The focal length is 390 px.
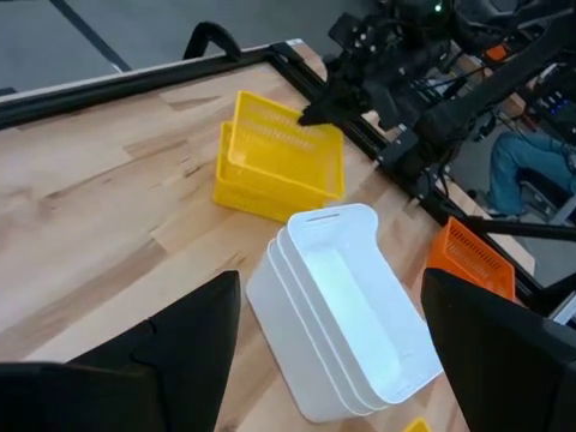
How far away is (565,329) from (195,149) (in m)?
0.539

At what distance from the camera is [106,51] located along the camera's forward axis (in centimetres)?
197.8

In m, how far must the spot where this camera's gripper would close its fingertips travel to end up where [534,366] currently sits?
0.055

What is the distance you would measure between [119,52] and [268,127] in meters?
1.817

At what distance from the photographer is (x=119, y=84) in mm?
537

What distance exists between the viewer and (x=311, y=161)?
600 millimetres

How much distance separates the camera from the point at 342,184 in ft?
1.739

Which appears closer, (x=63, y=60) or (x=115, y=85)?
(x=115, y=85)

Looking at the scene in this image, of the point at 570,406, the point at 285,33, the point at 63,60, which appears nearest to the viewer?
the point at 570,406

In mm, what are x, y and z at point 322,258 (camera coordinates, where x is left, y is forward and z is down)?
(-44, 500, 55)

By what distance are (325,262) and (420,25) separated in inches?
11.69

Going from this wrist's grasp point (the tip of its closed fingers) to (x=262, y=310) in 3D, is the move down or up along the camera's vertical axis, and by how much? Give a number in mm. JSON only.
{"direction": "down", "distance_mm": 85}

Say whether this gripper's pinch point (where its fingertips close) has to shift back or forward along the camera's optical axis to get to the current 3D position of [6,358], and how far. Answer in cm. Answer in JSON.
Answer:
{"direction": "forward", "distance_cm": 20.4}

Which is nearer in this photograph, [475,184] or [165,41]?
[165,41]

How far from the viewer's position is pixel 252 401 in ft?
1.287

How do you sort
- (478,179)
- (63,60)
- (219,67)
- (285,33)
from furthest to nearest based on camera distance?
(285,33) > (478,179) > (63,60) > (219,67)

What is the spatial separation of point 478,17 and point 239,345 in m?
0.488

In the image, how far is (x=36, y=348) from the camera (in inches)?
12.87

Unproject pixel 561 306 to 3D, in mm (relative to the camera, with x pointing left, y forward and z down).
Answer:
(-518, 719, 172)

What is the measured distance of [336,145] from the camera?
59.0cm

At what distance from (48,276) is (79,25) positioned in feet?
6.832

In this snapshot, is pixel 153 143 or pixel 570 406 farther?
pixel 153 143

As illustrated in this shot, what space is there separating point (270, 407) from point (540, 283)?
0.704 meters

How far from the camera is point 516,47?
0.542 m

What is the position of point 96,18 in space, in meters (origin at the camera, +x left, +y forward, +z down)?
(1.016, 2.076, -1.049)

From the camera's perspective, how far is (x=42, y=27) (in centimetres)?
184.5

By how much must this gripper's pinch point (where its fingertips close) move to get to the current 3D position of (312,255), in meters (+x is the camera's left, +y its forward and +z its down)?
(-0.019, 0.389, 0.030)
